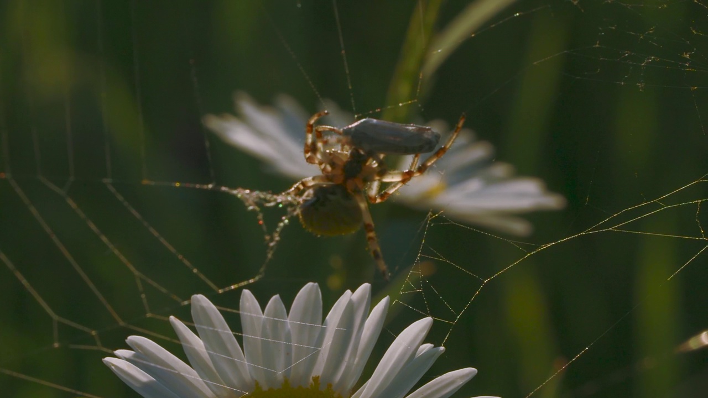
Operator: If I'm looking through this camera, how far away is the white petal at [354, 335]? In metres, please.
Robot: 0.099
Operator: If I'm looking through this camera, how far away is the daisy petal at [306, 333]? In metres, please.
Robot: 0.102
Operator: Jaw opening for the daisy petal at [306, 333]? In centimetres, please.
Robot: 0.4
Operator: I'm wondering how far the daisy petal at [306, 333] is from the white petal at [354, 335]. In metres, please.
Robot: 0.006
